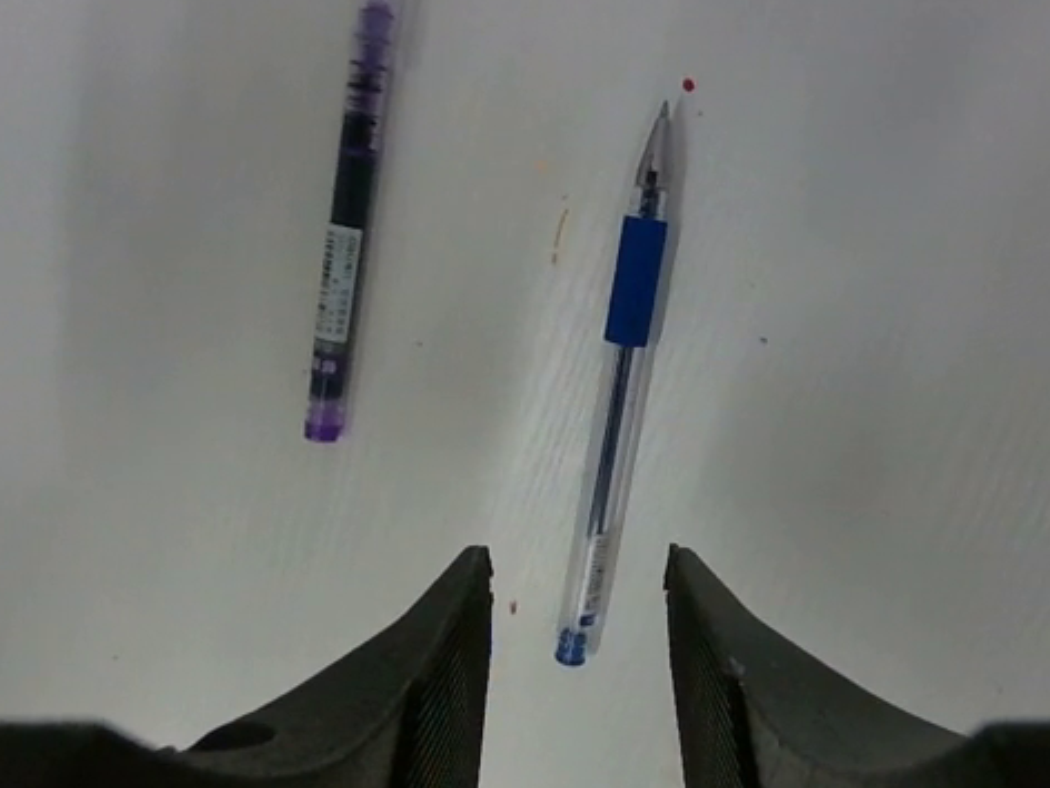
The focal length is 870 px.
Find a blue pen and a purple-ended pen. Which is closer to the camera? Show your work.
Blue pen: pixel (644, 228), depth ≈ 19.8 cm
Purple-ended pen: pixel (348, 234), depth ≈ 22.1 cm
Depths: 19.8 < 22.1
Closer: blue pen
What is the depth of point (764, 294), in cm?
19.9
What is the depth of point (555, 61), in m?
0.204
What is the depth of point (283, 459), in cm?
24.8
